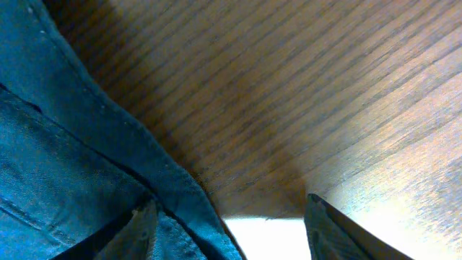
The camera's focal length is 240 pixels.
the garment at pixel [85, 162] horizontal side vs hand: Left
